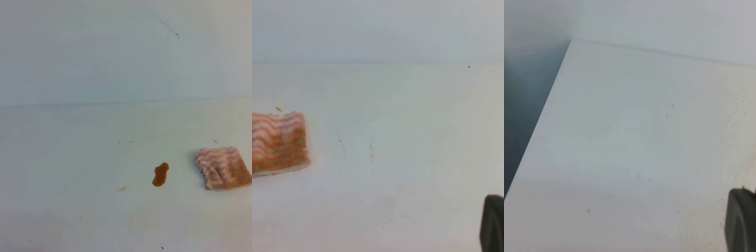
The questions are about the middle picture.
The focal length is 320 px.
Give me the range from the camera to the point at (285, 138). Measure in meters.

0.379 meters

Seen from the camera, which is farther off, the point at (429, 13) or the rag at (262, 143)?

The point at (429, 13)

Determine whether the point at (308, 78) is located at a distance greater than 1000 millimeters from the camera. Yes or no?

No

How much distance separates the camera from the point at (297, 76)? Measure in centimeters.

52.8 centimeters

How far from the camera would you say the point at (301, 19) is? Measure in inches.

21.4 inches

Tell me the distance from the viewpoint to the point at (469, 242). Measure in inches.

11.4 inches

